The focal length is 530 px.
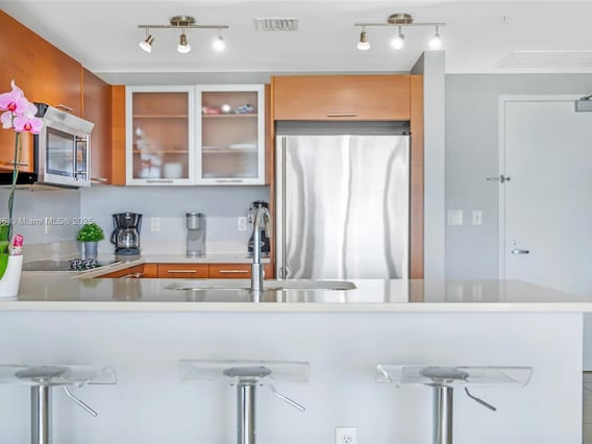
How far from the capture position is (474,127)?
4243 millimetres

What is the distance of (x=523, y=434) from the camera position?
2050 millimetres

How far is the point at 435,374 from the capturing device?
1.60m

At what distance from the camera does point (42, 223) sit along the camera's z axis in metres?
3.75

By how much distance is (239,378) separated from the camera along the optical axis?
1577mm

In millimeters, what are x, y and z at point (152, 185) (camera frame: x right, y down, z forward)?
(-1114, -288, 4091)

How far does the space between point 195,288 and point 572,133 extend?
339 cm

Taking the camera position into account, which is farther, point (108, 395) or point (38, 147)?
point (38, 147)

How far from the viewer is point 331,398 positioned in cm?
206

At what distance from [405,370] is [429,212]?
2.30 m

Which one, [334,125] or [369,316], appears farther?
[334,125]

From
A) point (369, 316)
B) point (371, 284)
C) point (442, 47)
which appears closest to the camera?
point (369, 316)

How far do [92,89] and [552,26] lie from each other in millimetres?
3059

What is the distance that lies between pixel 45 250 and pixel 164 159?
109 centimetres

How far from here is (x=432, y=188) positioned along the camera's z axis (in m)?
3.79

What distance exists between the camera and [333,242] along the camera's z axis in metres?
3.70

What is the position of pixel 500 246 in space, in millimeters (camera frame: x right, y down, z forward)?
(1642, 196, 4236)

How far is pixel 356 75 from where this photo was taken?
3.84 meters

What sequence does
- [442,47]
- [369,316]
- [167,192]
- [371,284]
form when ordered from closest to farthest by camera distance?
[369,316]
[371,284]
[442,47]
[167,192]

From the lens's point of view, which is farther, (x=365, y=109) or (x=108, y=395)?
(x=365, y=109)

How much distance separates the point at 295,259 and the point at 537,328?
1.92 m

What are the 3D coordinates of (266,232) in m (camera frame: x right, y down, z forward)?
(-0.24, 0.09, 4.19)

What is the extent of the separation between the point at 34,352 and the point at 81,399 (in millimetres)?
263
